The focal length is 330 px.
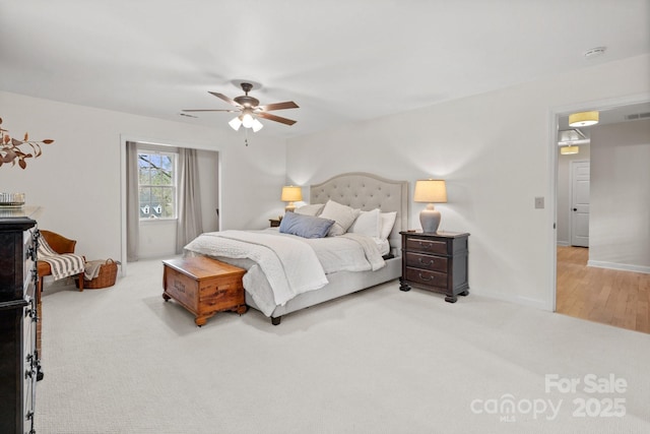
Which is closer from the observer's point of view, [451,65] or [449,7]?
[449,7]

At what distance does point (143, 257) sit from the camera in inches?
249

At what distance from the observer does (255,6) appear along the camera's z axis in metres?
2.15

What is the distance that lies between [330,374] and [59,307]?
3.12m

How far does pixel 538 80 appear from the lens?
3.43 metres

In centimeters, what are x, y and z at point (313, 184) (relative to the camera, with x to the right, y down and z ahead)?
(-22, -62, 623)

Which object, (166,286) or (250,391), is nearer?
(250,391)

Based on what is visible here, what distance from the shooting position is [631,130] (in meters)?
5.34

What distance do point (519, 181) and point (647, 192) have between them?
3.31 metres

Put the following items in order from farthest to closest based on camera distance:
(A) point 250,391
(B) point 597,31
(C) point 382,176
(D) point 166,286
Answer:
(C) point 382,176 > (D) point 166,286 > (B) point 597,31 > (A) point 250,391

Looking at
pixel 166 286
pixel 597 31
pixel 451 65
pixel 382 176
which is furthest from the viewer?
pixel 382 176

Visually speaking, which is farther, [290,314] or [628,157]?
[628,157]

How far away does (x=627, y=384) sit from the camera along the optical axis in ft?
6.86

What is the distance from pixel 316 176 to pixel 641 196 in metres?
5.31

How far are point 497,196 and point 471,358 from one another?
6.85 ft

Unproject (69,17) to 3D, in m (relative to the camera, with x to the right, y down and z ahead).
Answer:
(-1.79, -1.39, 2.29)

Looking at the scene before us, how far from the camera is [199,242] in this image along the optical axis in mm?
4074

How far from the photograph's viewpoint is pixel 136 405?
1.88m

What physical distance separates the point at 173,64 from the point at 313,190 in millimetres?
3447

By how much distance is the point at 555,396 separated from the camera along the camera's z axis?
1977 millimetres

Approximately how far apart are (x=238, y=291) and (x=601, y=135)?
6474mm

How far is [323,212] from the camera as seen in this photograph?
496 cm

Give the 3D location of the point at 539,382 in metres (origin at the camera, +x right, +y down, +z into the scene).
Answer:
(1.39, 1.07, 2.11)
